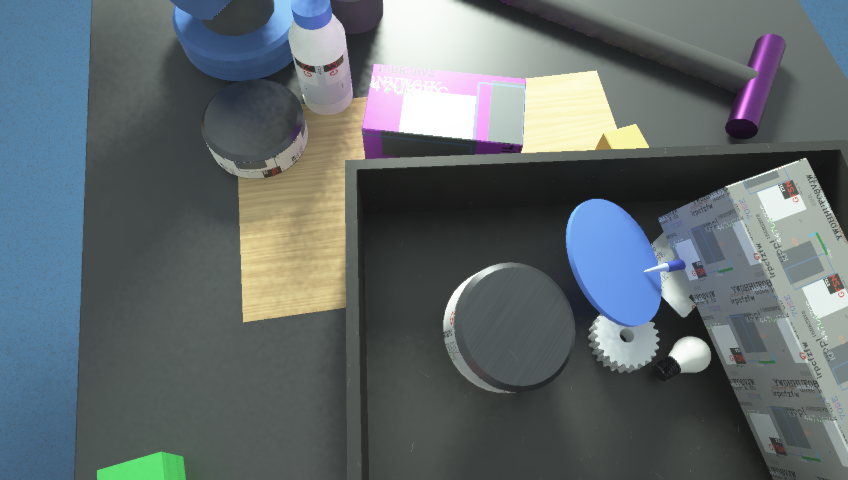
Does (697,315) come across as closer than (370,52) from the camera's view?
Yes

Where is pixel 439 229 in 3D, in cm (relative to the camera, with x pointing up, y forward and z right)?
(0.9, 48.8, 1.3)

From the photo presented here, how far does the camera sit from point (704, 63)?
542 millimetres

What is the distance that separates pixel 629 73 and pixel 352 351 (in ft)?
1.267

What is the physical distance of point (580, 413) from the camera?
1.407ft

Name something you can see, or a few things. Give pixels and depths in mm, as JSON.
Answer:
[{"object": "coaster", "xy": [613, 263], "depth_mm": 408}, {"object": "bulb", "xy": [684, 358], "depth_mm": 425}]

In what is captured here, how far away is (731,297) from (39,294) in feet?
4.677

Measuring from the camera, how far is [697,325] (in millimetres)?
458

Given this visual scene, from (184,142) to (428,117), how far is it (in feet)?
0.740

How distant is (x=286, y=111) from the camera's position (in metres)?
0.494

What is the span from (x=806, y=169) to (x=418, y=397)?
0.301 meters

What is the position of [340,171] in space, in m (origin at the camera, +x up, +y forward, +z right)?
(0.060, 0.512, -0.073)

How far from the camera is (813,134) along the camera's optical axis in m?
0.540

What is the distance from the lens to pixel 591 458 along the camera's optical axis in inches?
16.38

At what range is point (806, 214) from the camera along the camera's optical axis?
1.211ft

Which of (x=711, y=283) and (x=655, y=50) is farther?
(x=655, y=50)

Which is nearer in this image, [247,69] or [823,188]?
[823,188]

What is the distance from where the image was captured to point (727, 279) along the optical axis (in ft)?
1.276
